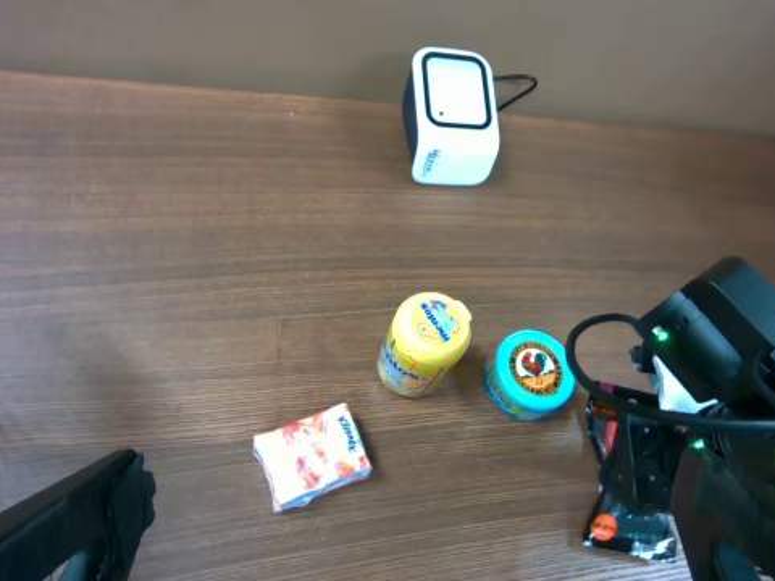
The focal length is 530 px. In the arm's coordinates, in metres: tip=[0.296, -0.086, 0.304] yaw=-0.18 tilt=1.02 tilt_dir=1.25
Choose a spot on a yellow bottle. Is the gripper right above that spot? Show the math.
Yellow bottle: at (428, 338)
Spot straight below the gripper: (305, 574)
Offset right in the picture ≈ 0.064 m
Offset up in the picture ≈ 0.143 m
Picture right, in the arm's axes = (cos(yaw), sin(yaw)) = (cos(-0.18), sin(-0.18)) = (0.984, -0.179)
Picture up, in the arm's axes = (-sin(yaw), cos(yaw)) = (0.179, 0.984)
Move = offset right × picture right + offset up × picture up = 0.064 × (0.984, -0.179) + 0.143 × (0.179, 0.984) = (0.089, 0.129) m
New position = tip + move = (0.296, -0.086) + (0.089, 0.129) = (0.385, 0.043) m
Length of the move = √(0.089² + 0.129²) = 0.157 m
Lined up (within 0.02 m)? 0.157 ≥ 0.02, so no
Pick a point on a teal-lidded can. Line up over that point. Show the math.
Teal-lidded can: at (528, 378)
Spot straight below the gripper: (305, 574)
Offset right in the picture ≈ 0.165 m
Offset up in the picture ≈ 0.145 m
Picture right, in the arm's axes = (cos(yaw), sin(yaw)) = (cos(-0.18), sin(-0.18)) = (0.984, -0.179)
Picture up, in the arm's axes = (-sin(yaw), cos(yaw)) = (0.179, 0.984)
Move = offset right × picture right + offset up × picture up = 0.165 × (0.984, -0.179) + 0.145 × (0.179, 0.984) = (0.188, 0.113) m
New position = tip + move = (0.296, -0.086) + (0.188, 0.113) = (0.484, 0.027) m
Length of the move = √(0.188² + 0.113²) = 0.219 m
Already lined up (within 0.02 m)? 0.219 ≥ 0.02, so no
